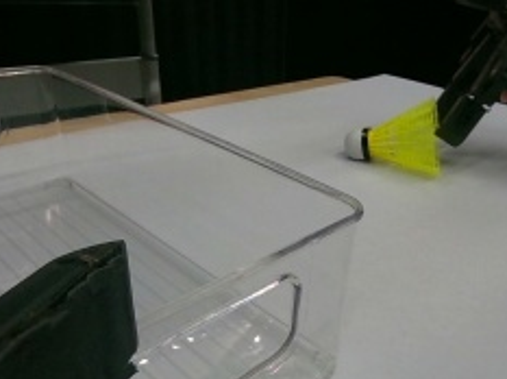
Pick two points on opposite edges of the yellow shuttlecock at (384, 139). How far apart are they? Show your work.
Actual size ≈ 7.3 cm
Edge pixels: (346, 141), (433, 137)
Size in pixels = √((433 - 346)² + (141 - 137)²) = 87 px
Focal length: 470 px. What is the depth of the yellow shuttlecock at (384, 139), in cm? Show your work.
Distance from the camera = focal length × actual size / size in pixels = 470 × 7.3 / 87 = 39.4 cm
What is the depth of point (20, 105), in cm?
29.5
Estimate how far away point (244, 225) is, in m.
0.216
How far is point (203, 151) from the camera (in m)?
0.215
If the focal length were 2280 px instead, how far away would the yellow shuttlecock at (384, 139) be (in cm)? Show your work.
Distance from the camera = focal length × actual size / size in pixels = 2280 × 7.3 / 87 = 191.3 cm
